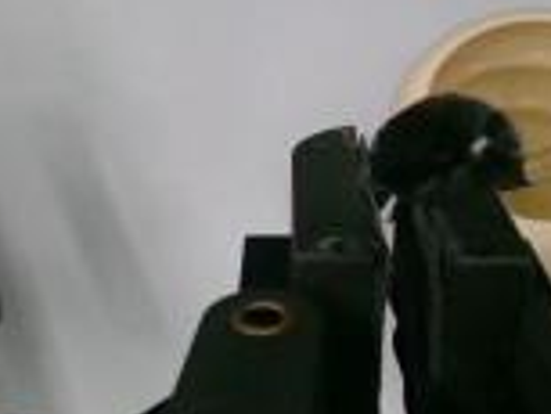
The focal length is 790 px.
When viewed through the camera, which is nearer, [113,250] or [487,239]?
[487,239]

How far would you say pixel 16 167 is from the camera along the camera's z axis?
396 millimetres

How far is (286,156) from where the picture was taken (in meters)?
0.37

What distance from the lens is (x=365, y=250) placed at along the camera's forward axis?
0.08 metres

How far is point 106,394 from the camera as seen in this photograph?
1.118ft

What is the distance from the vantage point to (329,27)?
1.318ft

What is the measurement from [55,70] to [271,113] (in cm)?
12.3

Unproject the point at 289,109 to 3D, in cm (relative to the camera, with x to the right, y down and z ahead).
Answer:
(0.7, -4.9, 38.4)

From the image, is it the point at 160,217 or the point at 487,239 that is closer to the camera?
the point at 487,239

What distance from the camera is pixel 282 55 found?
0.40 m

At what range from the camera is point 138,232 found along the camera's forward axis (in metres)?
0.37

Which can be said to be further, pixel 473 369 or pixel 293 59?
pixel 293 59

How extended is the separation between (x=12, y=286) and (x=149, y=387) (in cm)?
8.4

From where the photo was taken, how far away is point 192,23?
1.368ft

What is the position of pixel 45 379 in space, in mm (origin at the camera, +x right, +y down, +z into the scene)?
(-99, 73, 348)

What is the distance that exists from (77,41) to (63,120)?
5.0 centimetres

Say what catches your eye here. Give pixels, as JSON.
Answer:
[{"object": "dark tuft", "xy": [444, 142]}]

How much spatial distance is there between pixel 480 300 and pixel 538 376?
0.01 m
